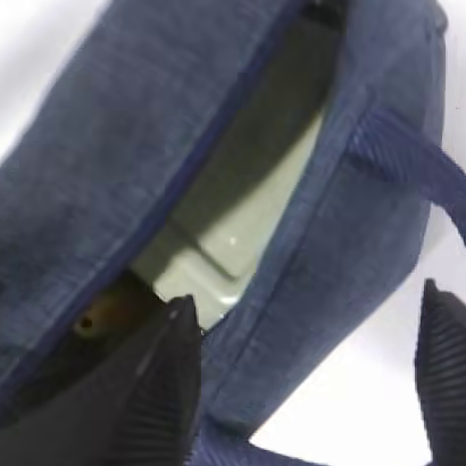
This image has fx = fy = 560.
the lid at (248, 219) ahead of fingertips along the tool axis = 11.2 centimetres
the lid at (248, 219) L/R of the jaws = Left
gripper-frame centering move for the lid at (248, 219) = 2.3 centimetres to the left, then 2.5 centimetres down
